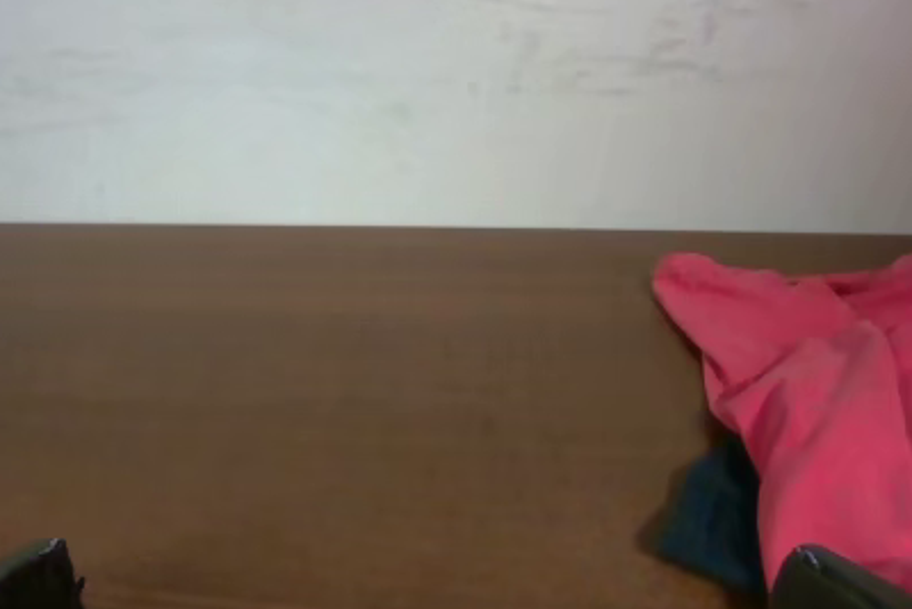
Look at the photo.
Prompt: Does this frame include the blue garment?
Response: yes

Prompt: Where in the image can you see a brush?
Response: not visible

